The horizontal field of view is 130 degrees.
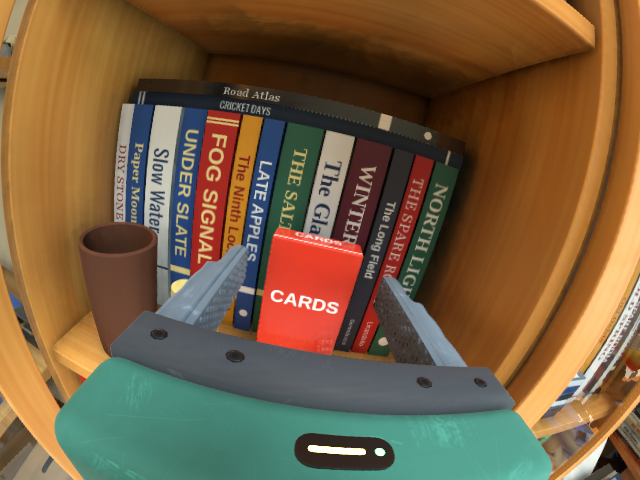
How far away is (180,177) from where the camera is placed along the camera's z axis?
0.721 feet

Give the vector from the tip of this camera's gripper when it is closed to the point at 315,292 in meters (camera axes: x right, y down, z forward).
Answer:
(0.001, 0.010, 0.007)

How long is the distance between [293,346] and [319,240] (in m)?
0.087

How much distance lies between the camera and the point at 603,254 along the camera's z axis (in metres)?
0.092

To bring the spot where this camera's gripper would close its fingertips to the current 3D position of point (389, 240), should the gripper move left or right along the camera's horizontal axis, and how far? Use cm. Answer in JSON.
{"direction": "right", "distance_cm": 6.4}

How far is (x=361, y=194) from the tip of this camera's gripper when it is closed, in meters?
0.080

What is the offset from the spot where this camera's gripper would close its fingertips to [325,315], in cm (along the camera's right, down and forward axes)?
(0.8, 2.8, 1.3)

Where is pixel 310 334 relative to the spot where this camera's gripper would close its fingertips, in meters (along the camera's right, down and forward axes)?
(-0.003, 0.045, 0.019)

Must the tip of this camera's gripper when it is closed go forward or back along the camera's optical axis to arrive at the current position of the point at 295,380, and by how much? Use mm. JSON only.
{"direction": "back", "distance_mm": 124}

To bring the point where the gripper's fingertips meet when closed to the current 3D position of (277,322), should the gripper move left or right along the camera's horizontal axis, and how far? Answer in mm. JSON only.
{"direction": "left", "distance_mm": 27}

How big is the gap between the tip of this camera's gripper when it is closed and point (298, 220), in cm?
6.2

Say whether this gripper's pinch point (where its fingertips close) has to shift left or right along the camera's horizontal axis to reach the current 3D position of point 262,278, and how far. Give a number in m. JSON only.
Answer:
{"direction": "left", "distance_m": 0.047}

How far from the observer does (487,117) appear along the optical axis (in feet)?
0.650

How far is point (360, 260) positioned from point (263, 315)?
0.266ft

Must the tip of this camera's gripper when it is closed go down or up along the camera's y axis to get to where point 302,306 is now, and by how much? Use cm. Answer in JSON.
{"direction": "down", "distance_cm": 2.1}

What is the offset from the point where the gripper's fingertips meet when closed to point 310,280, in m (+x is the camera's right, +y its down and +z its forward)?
(-0.002, 0.002, 0.004)

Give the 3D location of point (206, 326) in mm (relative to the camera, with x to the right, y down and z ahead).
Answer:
(-45, 35, 103)

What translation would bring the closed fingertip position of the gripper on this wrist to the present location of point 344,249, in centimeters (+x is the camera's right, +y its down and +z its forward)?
(2.0, -1.9, 0.0)

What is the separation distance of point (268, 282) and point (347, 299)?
56 mm

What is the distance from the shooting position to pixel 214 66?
333 millimetres
